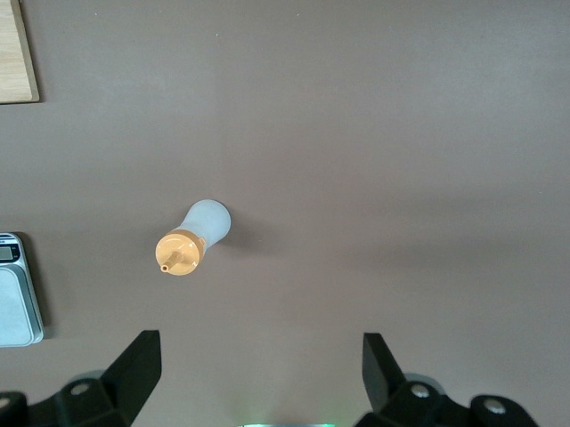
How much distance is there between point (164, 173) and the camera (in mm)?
542

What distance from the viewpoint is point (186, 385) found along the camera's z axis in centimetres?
64.2

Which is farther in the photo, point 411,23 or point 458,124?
point 458,124

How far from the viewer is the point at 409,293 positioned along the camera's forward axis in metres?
0.58

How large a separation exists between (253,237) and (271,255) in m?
0.04

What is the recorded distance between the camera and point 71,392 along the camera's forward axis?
0.10 m

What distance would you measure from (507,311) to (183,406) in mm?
613

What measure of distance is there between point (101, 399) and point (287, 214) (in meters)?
0.46

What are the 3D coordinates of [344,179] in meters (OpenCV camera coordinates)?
(0.089, -0.056, 0.537)

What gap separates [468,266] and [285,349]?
0.34 metres

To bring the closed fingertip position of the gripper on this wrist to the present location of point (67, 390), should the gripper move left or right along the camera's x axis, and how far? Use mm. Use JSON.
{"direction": "left", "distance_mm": 56}

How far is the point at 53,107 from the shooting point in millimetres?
521

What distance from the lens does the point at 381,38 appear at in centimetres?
48.6

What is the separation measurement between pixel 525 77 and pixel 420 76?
0.497 feet

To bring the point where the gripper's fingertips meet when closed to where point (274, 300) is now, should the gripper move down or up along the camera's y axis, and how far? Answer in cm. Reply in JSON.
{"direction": "down", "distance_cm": 8.7}

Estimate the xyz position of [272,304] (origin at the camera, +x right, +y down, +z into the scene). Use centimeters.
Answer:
(-2.6, 15.5, 59.5)

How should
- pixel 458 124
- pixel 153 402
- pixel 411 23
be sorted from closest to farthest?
pixel 411 23, pixel 458 124, pixel 153 402

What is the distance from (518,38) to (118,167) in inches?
24.50

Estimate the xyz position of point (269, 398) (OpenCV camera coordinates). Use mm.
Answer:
(-33, 347, 645)

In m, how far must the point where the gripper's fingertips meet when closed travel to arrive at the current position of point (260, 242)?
0.41

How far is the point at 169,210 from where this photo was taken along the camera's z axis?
21.94 inches

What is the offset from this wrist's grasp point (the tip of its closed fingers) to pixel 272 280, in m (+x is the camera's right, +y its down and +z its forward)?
(-0.015, 0.052, 0.420)

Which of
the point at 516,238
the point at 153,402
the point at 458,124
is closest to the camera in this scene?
the point at 458,124

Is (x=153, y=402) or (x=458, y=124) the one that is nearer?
(x=458, y=124)

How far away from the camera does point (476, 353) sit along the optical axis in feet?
2.00

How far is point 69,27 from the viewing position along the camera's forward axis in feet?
1.62
